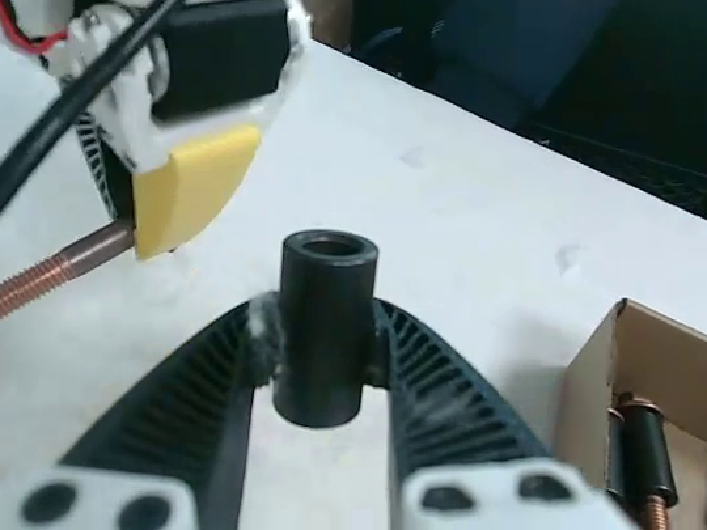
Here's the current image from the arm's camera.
The short black sleeve — real length in mm? No need to be exact. Number only. 42
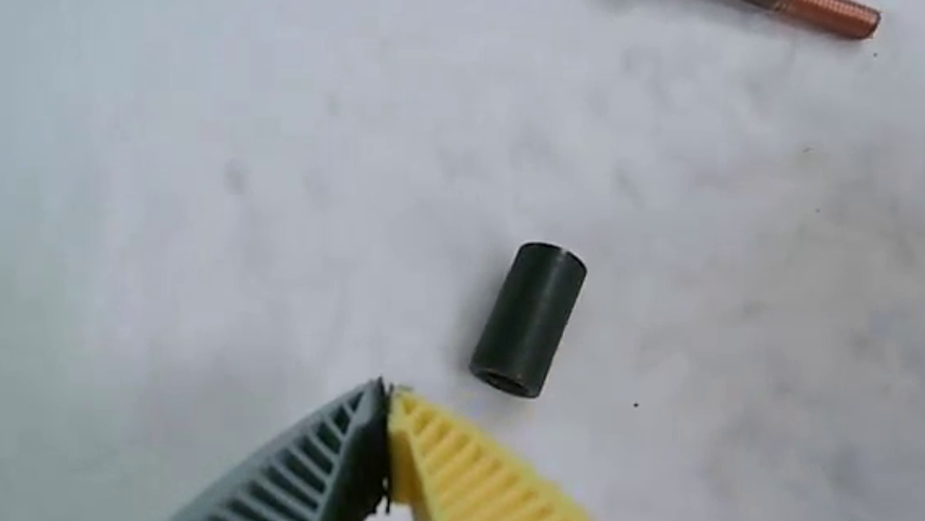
The loose black sleeve — real length in mm? No need to be exact. Number only. 35
